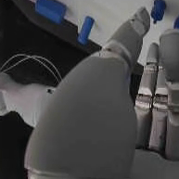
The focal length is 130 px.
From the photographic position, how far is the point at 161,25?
13.7cm

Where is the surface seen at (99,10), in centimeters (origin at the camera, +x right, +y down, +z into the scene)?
(1.1, -9.0, 16.6)

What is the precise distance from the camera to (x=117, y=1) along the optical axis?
0.459 ft

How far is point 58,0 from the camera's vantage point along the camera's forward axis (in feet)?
0.706

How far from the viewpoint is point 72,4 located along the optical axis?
0.682ft

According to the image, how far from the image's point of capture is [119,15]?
6.59 inches

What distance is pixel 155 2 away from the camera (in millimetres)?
101

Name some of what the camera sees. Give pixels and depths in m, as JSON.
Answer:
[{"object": "small blue peg", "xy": [158, 8], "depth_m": 0.100}]

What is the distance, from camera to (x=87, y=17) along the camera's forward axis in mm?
189

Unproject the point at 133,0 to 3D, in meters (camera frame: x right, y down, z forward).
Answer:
(0.047, -0.083, 0.124)

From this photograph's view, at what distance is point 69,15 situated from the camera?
10.33 inches
